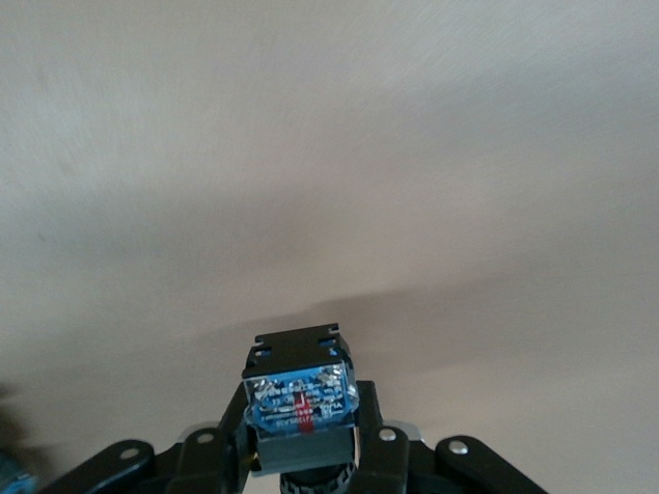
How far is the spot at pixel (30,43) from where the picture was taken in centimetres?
Roughly 14.4 cm from the viewpoint.
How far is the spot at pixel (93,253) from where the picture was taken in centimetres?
It's 16.7 cm away.
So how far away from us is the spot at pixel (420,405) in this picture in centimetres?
Depth: 19.3 cm.
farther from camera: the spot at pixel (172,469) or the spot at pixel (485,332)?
The spot at pixel (485,332), it's more distant.
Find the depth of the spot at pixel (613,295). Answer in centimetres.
I'd say 17.9 cm.
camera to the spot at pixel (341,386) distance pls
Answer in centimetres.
The spot at pixel (341,386) sits about 12.7 cm away.
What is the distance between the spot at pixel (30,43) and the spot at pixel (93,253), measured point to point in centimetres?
I get 7.9 cm.
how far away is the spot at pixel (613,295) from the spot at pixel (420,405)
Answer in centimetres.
My estimate is 10.2 cm.
